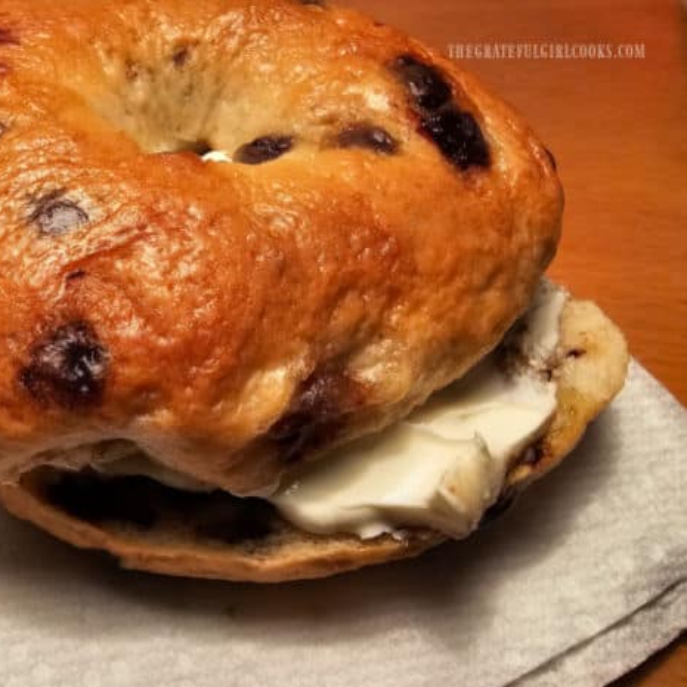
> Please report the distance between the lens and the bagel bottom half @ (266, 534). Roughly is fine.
0.23m.
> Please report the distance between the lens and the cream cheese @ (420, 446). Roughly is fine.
0.23m.
